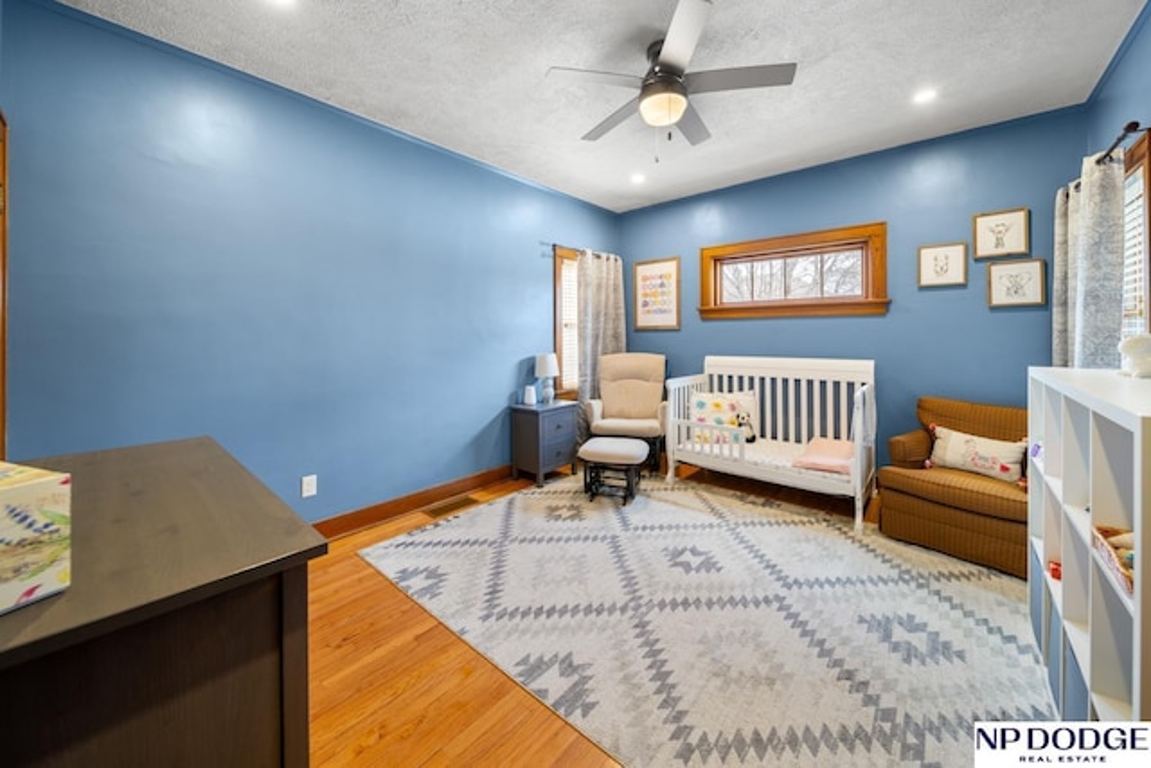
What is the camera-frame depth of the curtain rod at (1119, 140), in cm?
186.6
